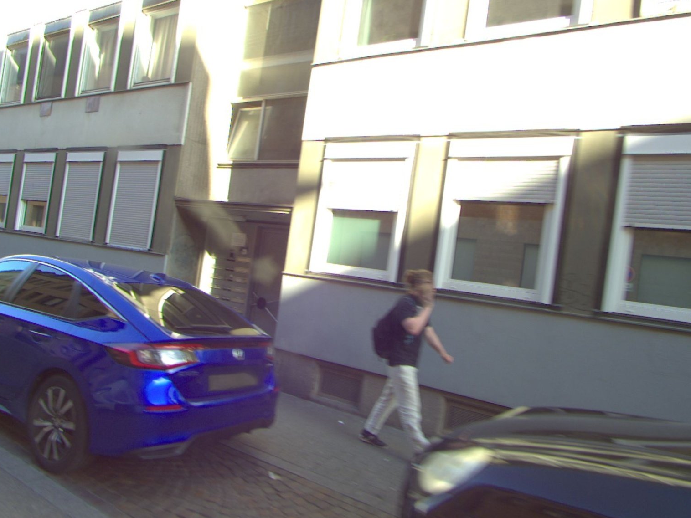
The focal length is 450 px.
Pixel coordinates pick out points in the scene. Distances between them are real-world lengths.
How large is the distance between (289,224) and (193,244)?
1783 mm

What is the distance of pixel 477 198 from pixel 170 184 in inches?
189

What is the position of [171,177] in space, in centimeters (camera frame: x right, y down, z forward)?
(-281, -127, 713)

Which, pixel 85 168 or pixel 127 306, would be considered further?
pixel 85 168

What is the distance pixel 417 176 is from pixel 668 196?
7.60 ft

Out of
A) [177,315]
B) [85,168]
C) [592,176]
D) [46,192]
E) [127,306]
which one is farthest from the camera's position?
[46,192]

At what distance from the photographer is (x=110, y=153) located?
7.91 meters

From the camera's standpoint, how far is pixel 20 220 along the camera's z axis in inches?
363

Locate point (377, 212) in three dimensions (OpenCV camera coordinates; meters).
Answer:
(0.38, -0.55, 5.55)

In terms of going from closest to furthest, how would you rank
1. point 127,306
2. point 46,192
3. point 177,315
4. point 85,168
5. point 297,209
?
1. point 127,306
2. point 177,315
3. point 297,209
4. point 85,168
5. point 46,192

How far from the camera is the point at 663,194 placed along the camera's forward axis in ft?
13.8

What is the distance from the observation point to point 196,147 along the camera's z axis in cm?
734

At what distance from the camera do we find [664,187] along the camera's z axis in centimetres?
424

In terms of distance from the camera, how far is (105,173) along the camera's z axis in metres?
7.92

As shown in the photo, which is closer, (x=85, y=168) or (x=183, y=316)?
(x=183, y=316)

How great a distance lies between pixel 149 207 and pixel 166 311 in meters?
4.52

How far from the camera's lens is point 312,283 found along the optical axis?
18.8 feet

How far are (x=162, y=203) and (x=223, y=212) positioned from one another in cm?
107

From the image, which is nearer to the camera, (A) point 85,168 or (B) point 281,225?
(B) point 281,225

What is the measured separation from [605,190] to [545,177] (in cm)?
54

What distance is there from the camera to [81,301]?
10.9ft

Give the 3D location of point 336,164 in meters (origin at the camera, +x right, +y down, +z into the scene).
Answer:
(-0.13, -1.16, 5.79)

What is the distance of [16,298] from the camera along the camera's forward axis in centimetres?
361
